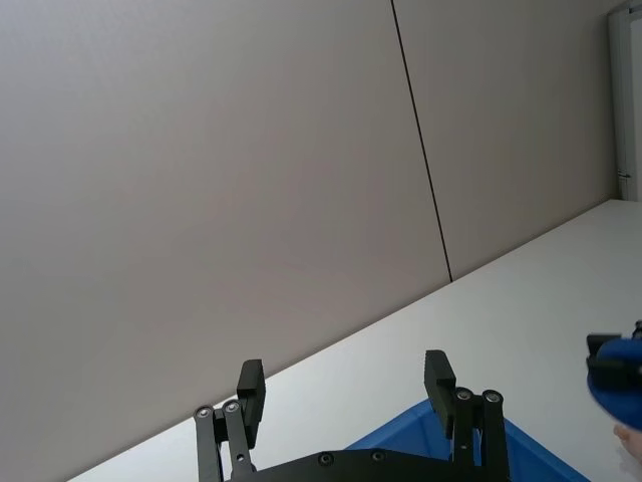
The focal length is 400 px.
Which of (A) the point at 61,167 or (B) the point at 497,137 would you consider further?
(B) the point at 497,137

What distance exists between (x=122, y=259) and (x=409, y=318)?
0.413 m

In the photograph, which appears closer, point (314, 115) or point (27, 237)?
point (27, 237)

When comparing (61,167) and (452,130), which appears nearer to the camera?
(61,167)

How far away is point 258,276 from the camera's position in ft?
1.784

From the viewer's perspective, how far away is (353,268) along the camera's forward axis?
0.602 meters

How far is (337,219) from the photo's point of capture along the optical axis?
0.577 metres

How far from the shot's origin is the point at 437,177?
24.96 inches

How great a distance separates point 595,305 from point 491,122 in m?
0.322

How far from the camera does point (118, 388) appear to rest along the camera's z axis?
0.493 m

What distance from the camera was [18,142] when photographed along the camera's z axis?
41.4cm

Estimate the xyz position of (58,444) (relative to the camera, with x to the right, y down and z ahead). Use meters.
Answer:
(-0.320, 0.253, 0.474)

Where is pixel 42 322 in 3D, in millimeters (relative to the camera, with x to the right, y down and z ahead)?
(-321, 100, 448)

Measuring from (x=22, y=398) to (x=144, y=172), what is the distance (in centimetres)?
29.5

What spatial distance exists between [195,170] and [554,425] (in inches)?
18.72

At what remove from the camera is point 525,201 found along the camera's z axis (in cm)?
71.4

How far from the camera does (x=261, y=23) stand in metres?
0.493

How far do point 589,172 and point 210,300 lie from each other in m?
0.736

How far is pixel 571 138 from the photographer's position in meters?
0.723

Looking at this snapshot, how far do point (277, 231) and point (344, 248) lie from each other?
0.354 ft

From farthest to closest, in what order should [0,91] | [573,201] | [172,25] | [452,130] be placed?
1. [573,201]
2. [452,130]
3. [172,25]
4. [0,91]

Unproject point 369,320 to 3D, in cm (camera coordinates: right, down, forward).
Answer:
(7.5, 13.6, 63.0)

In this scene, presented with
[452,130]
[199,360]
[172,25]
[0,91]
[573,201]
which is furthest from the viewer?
[573,201]
